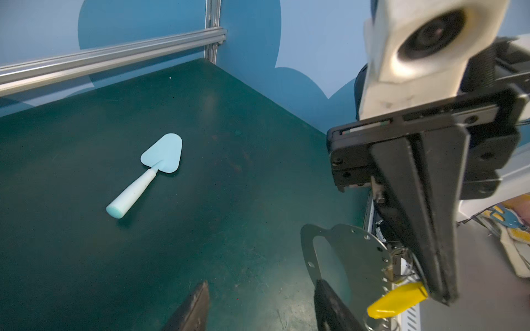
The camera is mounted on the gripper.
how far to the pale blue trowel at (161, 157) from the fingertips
366 mm

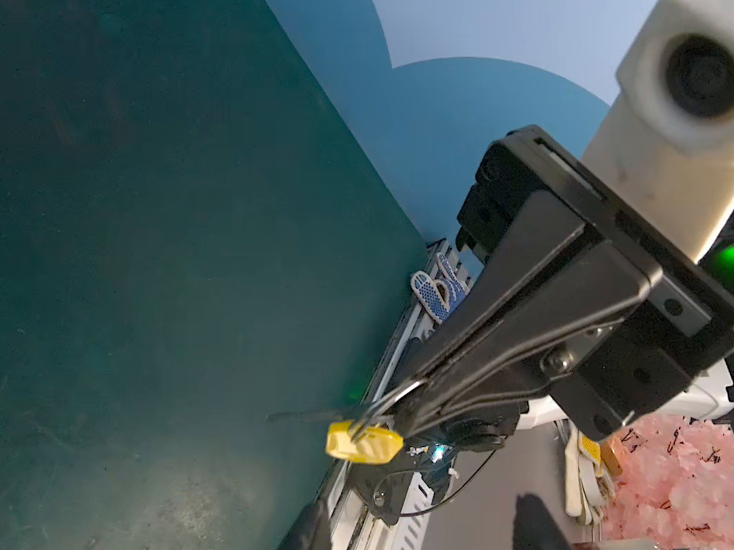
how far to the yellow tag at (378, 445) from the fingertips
47 mm

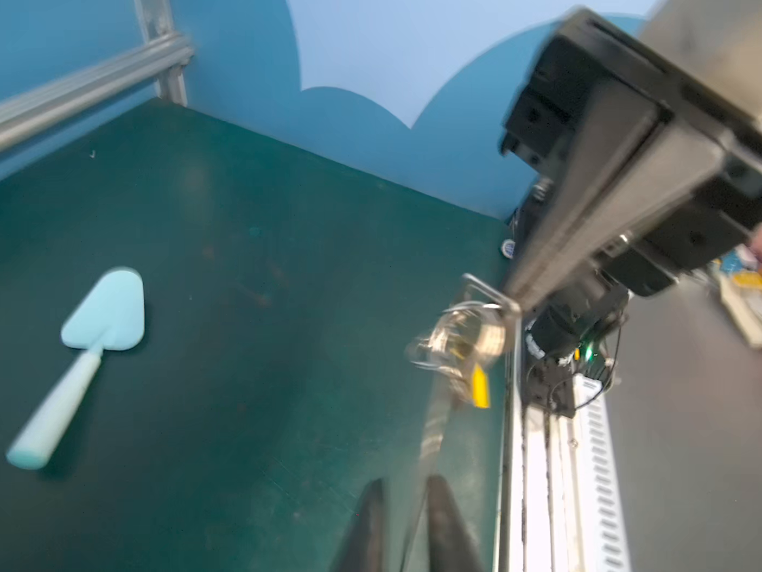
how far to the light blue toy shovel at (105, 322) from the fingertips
431 mm

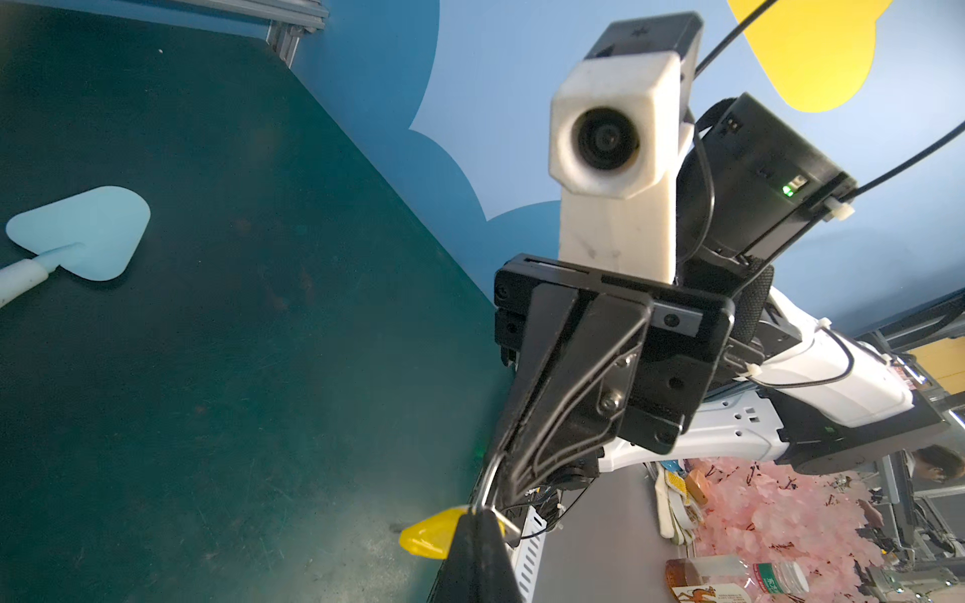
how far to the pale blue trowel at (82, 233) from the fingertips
413 mm

